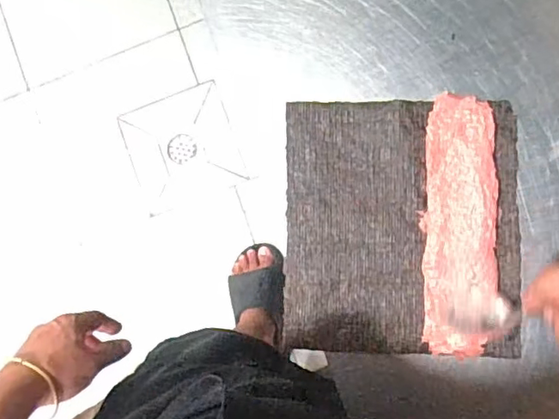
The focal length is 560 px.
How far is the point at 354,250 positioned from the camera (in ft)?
1.474

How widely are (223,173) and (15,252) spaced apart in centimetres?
57.2

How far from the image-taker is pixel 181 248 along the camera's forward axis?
135.8 centimetres

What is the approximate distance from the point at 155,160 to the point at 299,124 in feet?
3.092

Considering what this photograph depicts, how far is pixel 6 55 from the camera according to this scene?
1414 millimetres

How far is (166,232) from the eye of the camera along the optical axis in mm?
1353

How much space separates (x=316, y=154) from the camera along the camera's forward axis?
0.458 metres

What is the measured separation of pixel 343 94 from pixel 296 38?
0.061 meters

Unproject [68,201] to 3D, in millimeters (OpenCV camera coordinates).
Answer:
(-523, -20, 1421)

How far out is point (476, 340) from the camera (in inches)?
16.66

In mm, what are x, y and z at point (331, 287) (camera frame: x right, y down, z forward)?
(42, 62, 449)

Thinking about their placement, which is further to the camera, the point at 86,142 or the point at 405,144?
the point at 86,142

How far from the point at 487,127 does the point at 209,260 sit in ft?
3.278

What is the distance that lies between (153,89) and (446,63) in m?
0.995

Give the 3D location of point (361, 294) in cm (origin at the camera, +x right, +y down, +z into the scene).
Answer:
(6.5, 6.8, 44.6)

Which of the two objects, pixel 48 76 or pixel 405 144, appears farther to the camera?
pixel 48 76

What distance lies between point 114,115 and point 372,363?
107.5cm

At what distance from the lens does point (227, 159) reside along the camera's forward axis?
1.338m

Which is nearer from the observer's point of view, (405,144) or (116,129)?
(405,144)

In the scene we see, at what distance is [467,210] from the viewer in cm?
42.8

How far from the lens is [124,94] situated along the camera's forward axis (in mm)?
1342
